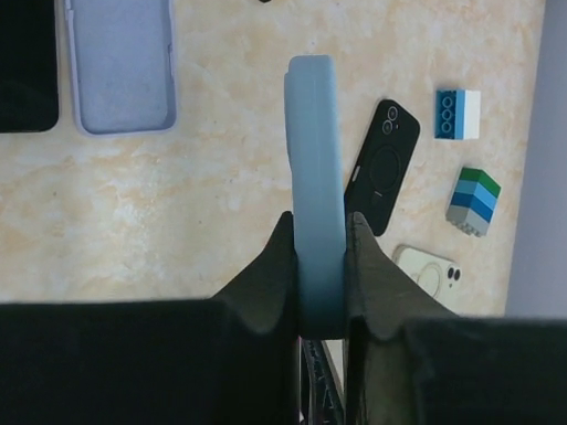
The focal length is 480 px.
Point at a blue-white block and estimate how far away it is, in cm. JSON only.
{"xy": [457, 102], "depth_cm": 60.6}
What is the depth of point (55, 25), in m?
0.32
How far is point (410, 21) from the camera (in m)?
0.58
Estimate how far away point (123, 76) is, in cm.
35.6
